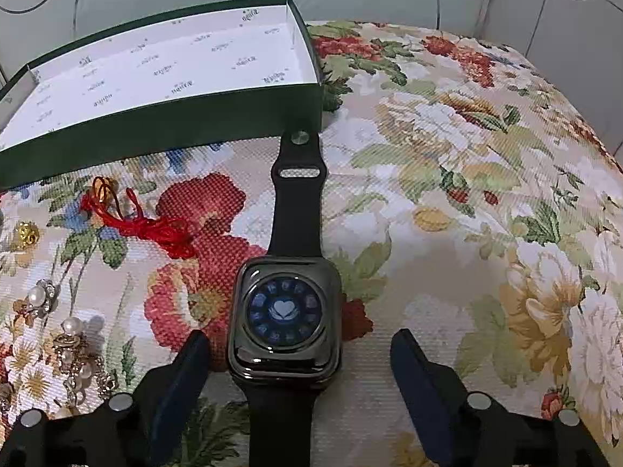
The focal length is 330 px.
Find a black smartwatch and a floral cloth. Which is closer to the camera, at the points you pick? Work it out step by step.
Black smartwatch: at (285, 319), depth ≈ 10.9 cm
Floral cloth: at (483, 225), depth ≈ 15.5 cm
Compare the depths: 10.9 < 15.5
Closer to the camera: black smartwatch
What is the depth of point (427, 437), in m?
0.07
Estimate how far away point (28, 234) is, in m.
0.15
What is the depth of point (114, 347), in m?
0.12
